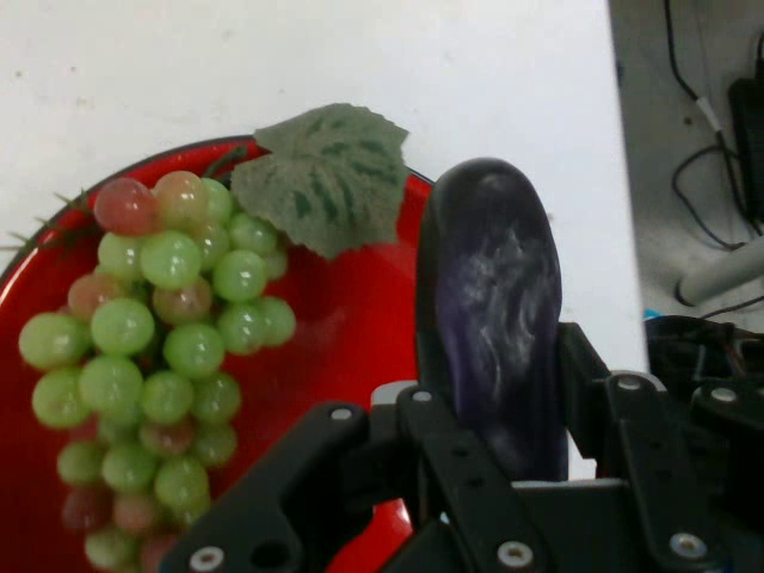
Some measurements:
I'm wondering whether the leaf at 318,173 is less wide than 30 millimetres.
No.

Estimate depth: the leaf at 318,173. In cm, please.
30 centimetres.

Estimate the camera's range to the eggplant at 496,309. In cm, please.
19 centimetres.

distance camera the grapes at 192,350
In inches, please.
10 inches.

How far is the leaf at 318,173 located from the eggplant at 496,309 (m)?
0.13 metres.

